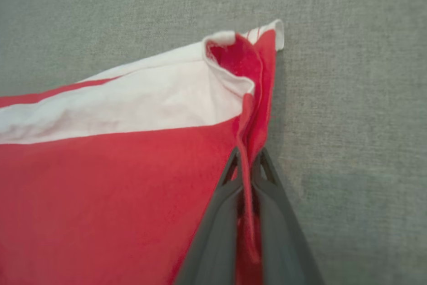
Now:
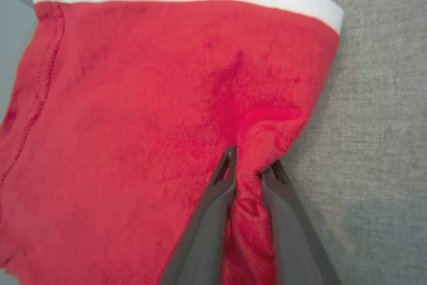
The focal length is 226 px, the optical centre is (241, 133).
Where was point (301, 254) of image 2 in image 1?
on the gripper
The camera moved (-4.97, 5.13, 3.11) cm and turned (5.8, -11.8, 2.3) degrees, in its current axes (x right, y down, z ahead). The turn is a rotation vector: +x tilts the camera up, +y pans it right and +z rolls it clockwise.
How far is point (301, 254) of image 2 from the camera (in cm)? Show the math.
Same point in image 1: it moves with the camera, so can't triangulate
Depth by eye ≈ 5.7 cm
